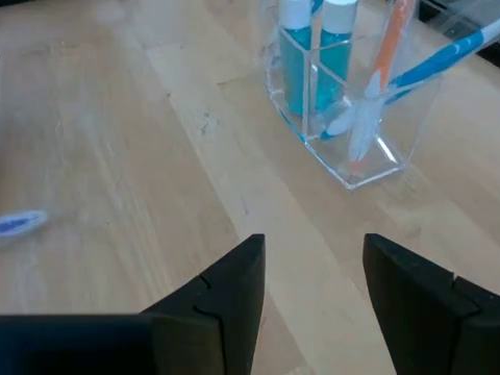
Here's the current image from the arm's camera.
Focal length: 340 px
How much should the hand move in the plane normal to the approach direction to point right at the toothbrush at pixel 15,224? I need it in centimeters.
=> Left: 18.9 cm; down: 4.4 cm
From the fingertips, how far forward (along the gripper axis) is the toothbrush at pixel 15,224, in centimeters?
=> 10.3 cm
